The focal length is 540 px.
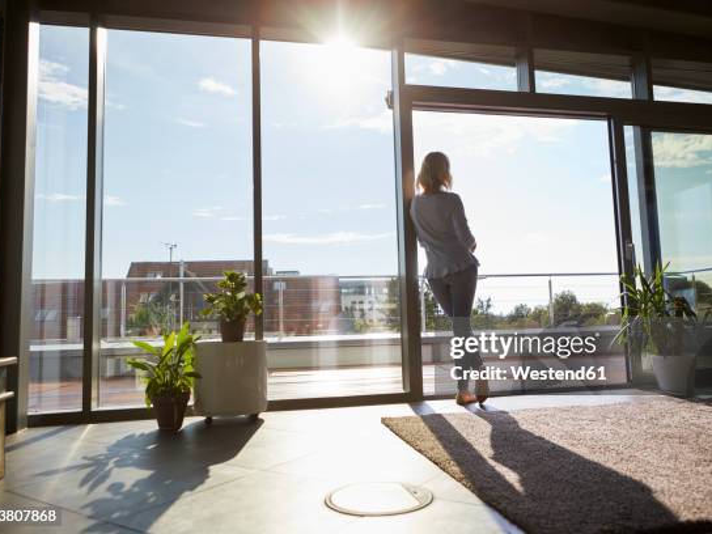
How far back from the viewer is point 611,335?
3.99m

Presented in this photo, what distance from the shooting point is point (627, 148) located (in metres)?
3.94

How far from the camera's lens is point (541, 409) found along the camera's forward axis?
295cm

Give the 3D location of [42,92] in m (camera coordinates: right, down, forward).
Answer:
(-1.77, -0.99, 3.09)

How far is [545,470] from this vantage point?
5.86 feet

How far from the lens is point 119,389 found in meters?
3.13

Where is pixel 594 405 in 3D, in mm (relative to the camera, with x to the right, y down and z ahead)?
(1337, 773, 3023)

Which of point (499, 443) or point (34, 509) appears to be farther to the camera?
point (499, 443)

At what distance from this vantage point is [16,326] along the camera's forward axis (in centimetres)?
277

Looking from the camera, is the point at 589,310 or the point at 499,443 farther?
the point at 589,310

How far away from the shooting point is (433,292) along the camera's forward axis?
327 cm

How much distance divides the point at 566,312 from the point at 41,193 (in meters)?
3.99

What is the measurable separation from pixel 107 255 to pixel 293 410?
1.41 m

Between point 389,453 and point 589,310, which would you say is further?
point 589,310

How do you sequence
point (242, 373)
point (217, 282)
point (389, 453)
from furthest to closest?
1. point (217, 282)
2. point (242, 373)
3. point (389, 453)

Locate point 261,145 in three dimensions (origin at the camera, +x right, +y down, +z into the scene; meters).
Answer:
(-0.59, -0.76, 3.39)

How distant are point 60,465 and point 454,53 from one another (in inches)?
131

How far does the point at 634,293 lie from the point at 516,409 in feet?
4.02

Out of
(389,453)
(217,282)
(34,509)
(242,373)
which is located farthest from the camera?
(217,282)

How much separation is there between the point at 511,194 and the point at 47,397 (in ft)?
11.2

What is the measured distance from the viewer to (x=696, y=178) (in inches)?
158

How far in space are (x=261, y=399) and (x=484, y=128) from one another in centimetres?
255

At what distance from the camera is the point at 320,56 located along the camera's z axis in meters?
3.58
